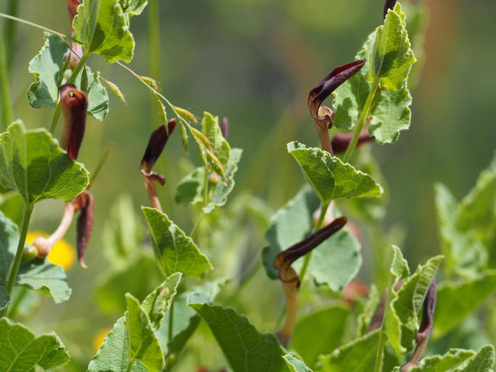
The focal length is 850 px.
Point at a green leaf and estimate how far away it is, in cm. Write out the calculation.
Location: (382, 109)
Endpoints: (352, 76), (398, 137)
Size in pixels = √((398 − 352)² + (137 − 76)²) = 76 px
Actual size ≈ 2.4 cm
Depth = focal length × actual size / size in pixels = 850 × 2.4 / 76 = 26.8 cm
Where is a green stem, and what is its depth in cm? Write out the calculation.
Location: (361, 121)
Endpoints: (345, 162), (378, 79)
Size in pixels = √((378 − 345)² + (162 − 79)²) = 89 px
Actual size ≈ 2.7 cm
Depth = focal length × actual size / size in pixels = 850 × 2.7 / 89 = 25.8 cm
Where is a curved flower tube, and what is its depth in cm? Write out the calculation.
Location: (323, 94)
Endpoints: (322, 148), (343, 65)
Size in pixels = √((343 − 322)² + (148 − 65)²) = 86 px
Actual size ≈ 2.5 cm
Depth = focal length × actual size / size in pixels = 850 × 2.5 / 86 = 24.7 cm
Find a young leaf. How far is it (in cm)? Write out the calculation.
Location: (408, 305)
Endpoints: (394, 350), (433, 257)
Size in pixels = √((433 − 394)² + (350 − 257)²) = 101 px
Actual size ≈ 2.9 cm
Depth = focal length × actual size / size in pixels = 850 × 2.9 / 101 = 24.4 cm
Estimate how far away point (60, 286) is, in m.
0.262
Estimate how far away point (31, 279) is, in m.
0.260
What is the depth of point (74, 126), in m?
0.231
